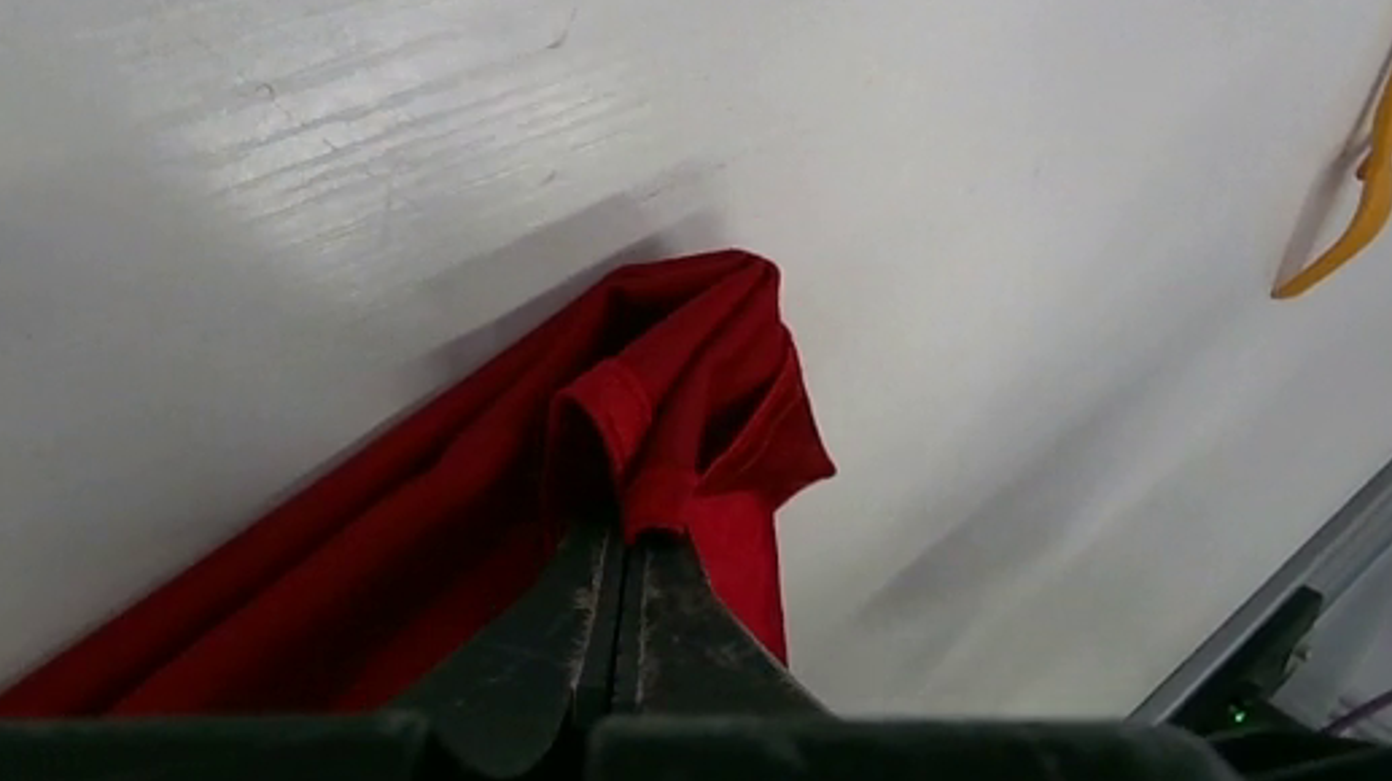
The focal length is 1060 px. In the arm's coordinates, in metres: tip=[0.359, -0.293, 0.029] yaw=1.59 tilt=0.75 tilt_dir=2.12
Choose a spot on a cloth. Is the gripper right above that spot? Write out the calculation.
Cloth: at (652, 399)
Where the gripper would land: (563, 467)
Offset right in the image ≈ 0.002 m
Offset up in the image ≈ 0.020 m
Image right, in the arm's axes = (cos(yaw), sin(yaw)) = (cos(1.59), sin(1.59)) = (-0.019, 1.000)
Image up, in the arm's axes = (-sin(yaw), cos(yaw)) = (-1.000, -0.019)
Move = offset right × image right + offset up × image up = 0.002 × (-0.019, 1.000) + 0.020 × (-1.000, -0.019) = (-0.020, 0.002) m
Target = tip + move = (0.359, -0.293) + (-0.020, 0.002) = (0.339, -0.291) m
Length of the move = √((-0.020)² + 0.002²) = 0.02010 m
Lined up (within 0.02 m)? 0.02010 ≥ 0.02, so no
